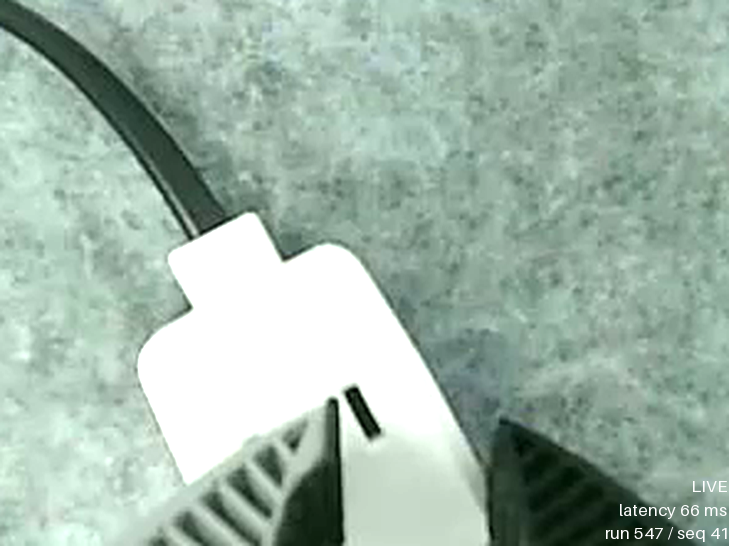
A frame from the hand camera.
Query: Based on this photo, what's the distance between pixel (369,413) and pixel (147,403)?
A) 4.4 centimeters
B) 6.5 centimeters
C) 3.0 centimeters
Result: C)
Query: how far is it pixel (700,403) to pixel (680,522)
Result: 1.6 centimeters.
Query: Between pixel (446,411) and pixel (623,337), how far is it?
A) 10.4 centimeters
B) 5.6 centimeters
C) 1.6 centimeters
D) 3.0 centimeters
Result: D)
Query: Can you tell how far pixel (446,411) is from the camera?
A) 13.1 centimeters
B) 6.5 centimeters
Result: A)
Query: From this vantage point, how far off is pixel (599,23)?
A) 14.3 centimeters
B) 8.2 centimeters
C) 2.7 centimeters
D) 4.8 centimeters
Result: A)
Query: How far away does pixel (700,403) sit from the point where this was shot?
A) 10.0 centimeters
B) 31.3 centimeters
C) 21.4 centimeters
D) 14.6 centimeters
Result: D)
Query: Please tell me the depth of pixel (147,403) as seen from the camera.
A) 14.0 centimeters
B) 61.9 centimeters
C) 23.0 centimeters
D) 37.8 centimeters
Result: A)
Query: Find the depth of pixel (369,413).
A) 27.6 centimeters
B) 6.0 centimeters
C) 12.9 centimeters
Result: C)
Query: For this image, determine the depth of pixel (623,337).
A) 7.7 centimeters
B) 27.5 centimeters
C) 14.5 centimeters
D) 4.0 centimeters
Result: C)
